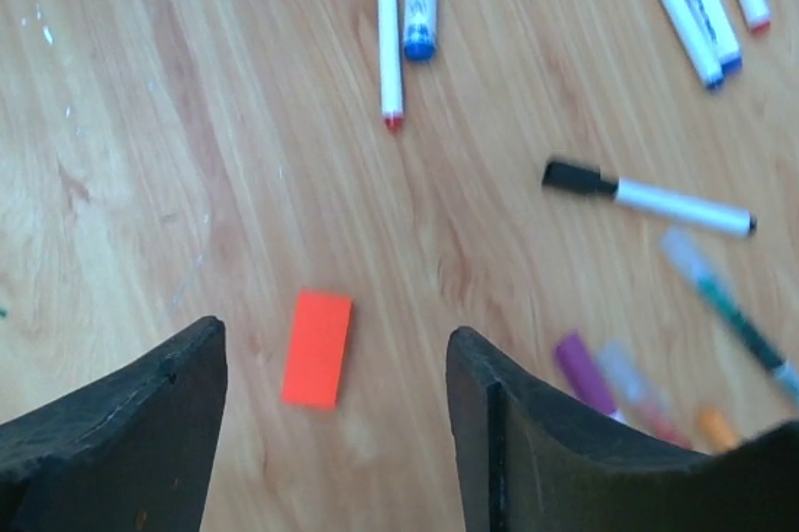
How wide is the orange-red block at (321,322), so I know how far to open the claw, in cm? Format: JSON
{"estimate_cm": 2.4}
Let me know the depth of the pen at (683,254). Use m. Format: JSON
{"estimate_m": 0.299}
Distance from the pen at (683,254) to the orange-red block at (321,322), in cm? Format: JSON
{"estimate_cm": 17.8}
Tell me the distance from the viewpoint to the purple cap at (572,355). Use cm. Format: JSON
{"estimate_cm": 28.5}
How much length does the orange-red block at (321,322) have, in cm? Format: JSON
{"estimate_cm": 5.0}
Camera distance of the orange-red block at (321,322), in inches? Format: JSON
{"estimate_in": 10.9}
